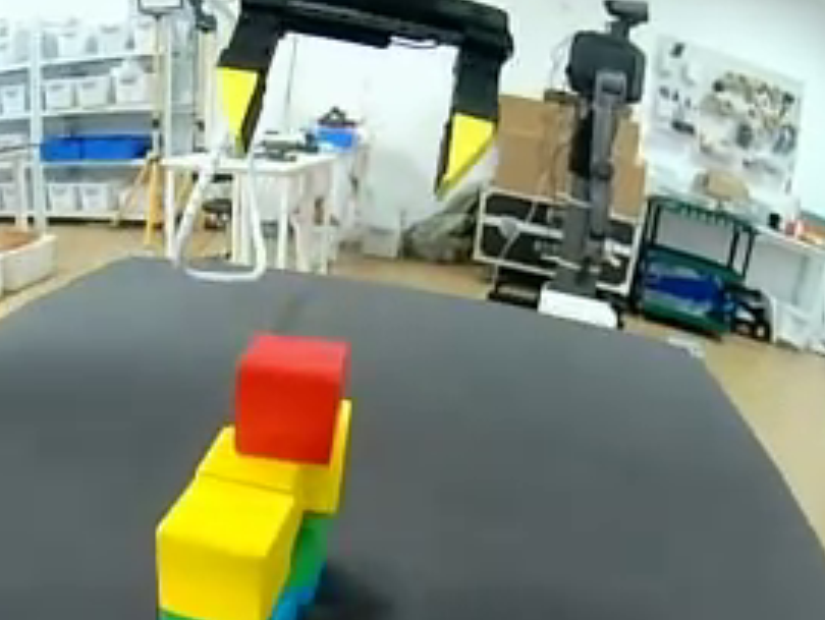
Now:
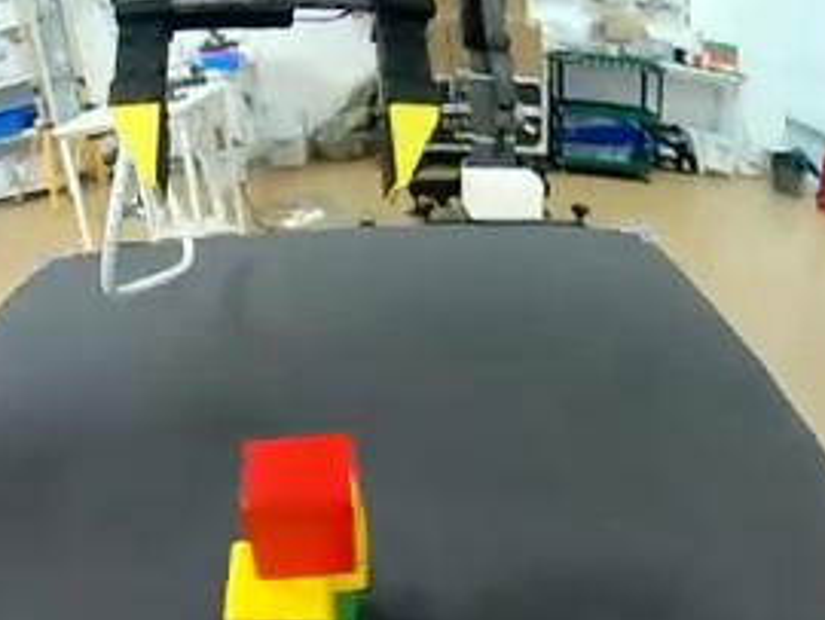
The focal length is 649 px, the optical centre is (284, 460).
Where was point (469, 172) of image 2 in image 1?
[548, 294]
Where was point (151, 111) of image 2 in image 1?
[249, 78]
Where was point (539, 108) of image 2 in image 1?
[629, 248]
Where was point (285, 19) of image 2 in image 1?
[383, 40]
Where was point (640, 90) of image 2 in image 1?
[730, 248]
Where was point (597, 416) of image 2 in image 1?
[608, 476]
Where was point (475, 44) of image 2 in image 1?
[579, 169]
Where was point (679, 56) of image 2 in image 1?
[774, 221]
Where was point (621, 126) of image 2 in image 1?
[705, 282]
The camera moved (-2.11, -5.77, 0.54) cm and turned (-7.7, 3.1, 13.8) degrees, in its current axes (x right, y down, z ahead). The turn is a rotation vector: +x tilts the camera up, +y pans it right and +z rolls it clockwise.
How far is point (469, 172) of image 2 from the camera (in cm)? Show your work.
In image 1: (548, 294)
Lens distortion: too large to triangulate
Estimated depth ≈ 227.7 cm
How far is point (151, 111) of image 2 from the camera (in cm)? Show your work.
In image 1: (249, 78)
Lens distortion: too large to triangulate
Estimated depth ≈ 21.5 cm
